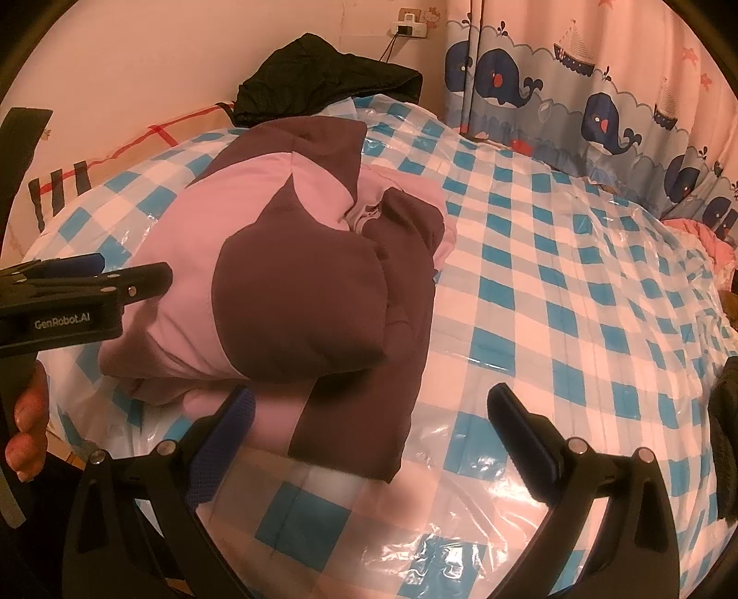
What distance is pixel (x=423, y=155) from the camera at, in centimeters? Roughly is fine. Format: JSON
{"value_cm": 65}
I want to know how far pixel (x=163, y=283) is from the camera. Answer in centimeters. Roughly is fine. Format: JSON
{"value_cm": 13}
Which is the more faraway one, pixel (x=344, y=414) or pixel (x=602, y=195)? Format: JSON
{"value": "pixel (x=602, y=195)"}
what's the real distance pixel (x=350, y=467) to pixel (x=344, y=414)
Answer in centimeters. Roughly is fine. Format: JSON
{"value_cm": 4}
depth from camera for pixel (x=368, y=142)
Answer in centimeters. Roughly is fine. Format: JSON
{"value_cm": 62}
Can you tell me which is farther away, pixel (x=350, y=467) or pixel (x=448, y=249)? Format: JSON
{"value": "pixel (x=448, y=249)"}
